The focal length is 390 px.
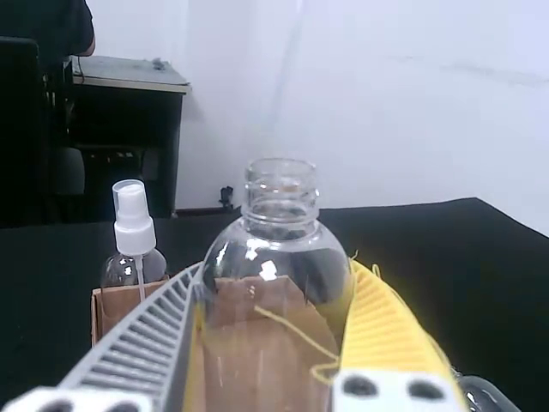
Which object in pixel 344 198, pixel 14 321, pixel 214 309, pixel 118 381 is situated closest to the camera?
pixel 118 381

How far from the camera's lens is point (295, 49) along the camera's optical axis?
1.332 metres

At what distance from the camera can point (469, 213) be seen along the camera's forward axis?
0.739m

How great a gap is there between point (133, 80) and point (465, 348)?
160.8 cm

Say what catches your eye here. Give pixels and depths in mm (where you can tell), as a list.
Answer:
- box (112,302): 260 mm
- clear uncapped bottle (276,258)

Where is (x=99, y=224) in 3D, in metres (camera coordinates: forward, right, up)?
(0.471, -0.198, -0.028)

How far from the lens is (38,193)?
0.685 meters

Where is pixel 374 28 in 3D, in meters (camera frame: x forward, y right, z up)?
(1.007, 0.282, 0.442)

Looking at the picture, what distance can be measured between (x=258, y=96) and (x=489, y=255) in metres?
1.175

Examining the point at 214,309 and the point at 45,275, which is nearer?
the point at 214,309

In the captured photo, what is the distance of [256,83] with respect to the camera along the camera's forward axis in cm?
160.4

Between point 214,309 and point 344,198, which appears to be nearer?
point 214,309

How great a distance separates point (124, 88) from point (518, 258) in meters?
1.569

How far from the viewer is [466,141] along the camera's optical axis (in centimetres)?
79.3

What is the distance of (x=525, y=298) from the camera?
1.621 feet

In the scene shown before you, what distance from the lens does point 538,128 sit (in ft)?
2.212

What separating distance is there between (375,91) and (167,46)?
1180 millimetres

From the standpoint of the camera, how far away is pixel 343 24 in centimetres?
110.7
